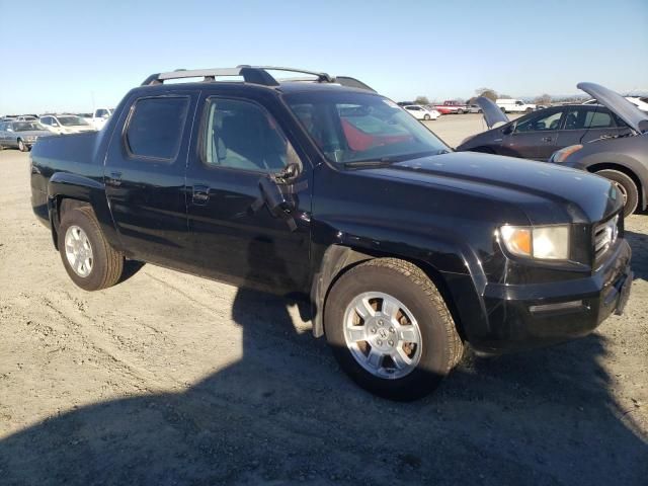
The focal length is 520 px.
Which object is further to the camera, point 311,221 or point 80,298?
point 80,298

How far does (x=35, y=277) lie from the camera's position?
5523 mm

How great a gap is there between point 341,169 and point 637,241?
4.60 metres

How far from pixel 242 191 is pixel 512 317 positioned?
186 centimetres

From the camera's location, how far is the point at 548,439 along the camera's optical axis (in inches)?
108

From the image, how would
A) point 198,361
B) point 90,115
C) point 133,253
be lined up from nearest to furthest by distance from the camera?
1. point 198,361
2. point 133,253
3. point 90,115

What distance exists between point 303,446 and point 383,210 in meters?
1.34

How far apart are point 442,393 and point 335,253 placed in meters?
1.08

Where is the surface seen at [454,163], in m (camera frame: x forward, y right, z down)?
(3.52, 0.87, -0.53)

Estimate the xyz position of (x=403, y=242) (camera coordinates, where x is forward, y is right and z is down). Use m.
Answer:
(2.85, 0.43, 0.00)

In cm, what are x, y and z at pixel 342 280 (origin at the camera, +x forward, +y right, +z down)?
(318, 11, 23)

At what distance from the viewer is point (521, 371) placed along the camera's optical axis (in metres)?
3.45

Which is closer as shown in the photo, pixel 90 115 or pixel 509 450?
pixel 509 450

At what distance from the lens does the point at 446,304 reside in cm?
292

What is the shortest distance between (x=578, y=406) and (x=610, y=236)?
1018mm

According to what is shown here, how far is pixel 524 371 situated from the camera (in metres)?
3.45

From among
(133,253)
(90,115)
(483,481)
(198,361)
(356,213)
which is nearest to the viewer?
(483,481)

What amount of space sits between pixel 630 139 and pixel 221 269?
6.04 meters

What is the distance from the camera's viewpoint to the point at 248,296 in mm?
4789

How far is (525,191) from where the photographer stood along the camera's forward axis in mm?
2850

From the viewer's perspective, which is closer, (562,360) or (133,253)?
(562,360)

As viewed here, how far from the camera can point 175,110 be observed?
4.08 m

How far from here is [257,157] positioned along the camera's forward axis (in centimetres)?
356
